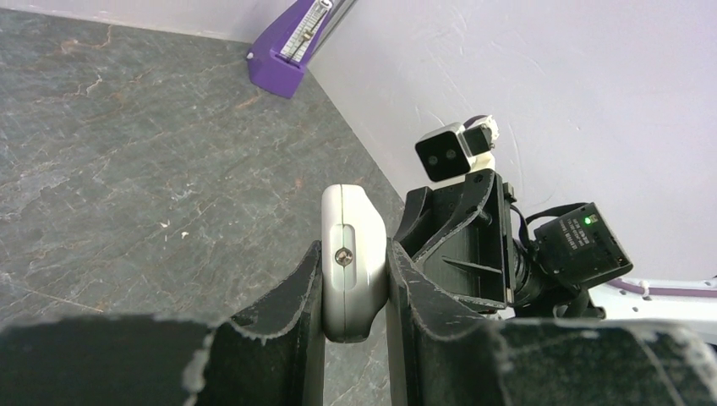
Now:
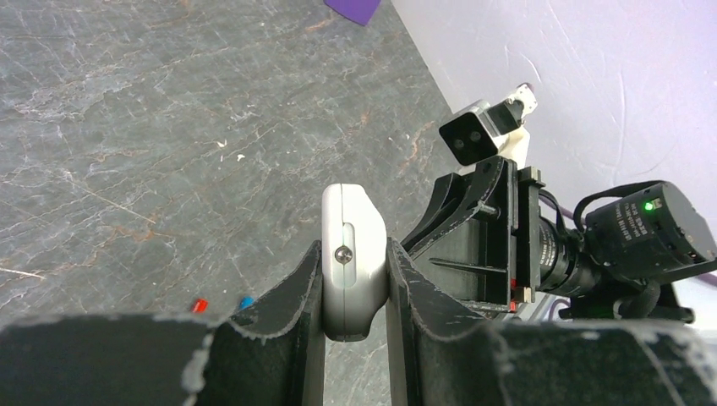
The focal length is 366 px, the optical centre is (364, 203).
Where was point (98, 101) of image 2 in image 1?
[35, 199]
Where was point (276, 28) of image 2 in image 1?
[208, 109]
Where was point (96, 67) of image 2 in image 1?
[31, 166]
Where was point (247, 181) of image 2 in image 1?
[193, 257]
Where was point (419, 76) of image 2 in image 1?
[345, 138]
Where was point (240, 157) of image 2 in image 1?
[184, 235]
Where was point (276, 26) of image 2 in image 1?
[207, 108]
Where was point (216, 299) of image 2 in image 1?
hidden
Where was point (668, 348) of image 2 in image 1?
on the gripper
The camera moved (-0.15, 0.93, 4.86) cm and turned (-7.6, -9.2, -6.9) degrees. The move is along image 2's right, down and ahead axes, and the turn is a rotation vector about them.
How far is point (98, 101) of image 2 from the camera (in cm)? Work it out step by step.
In image 1: (35, 199)
Lens distortion: small
Without the rotation = (35, 199) rotated by (7.6, 9.2, 6.9) degrees = (130, 121)
Disparity in x = 130 - 98 = 32 px
Pixels from centre = 130 - 364 = -234 px
Depth = (focal length * move right - pixels from centre * move ahead) / disparity = (366 * (-0.15) - (-234) * 4.86) / 32 = (-54.9 - (-1137.24)) / 32 = 1082.34 / 32 = 33.8 cm
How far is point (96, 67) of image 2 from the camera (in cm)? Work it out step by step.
In image 1: (31, 166)
Lens distortion: small
Without the rotation = (31, 166) rotated by (7.6, 9.2, 6.9) degrees = (127, 90)
Disparity in x = 127 - 96 = 31 px
Pixels from centre = 127 - 364 = -237 px
Depth = (focal length * move right - pixels from centre * move ahead) / disparity = (366 * (-0.15) - (-237) * 4.86) / 31 = (-54.9 - (-1151.82)) / 31 = 1096.92 / 31 = 35.4 cm
